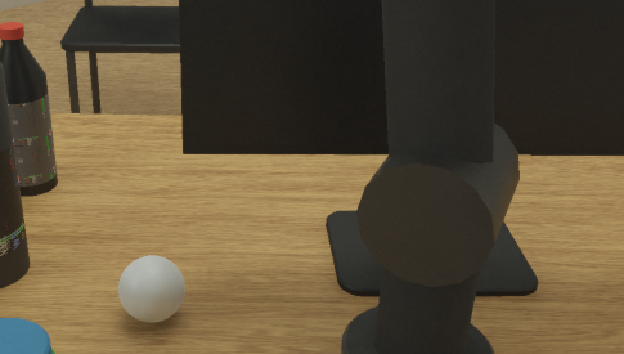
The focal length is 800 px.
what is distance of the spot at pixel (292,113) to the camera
Looks like 839mm.
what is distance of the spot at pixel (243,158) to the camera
Looks like 1135mm.
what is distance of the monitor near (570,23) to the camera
Looks like 823mm.
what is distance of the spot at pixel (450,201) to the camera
Looks like 601mm.
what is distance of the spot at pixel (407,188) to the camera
Looks like 610mm.
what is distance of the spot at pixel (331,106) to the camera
Looks like 839mm.
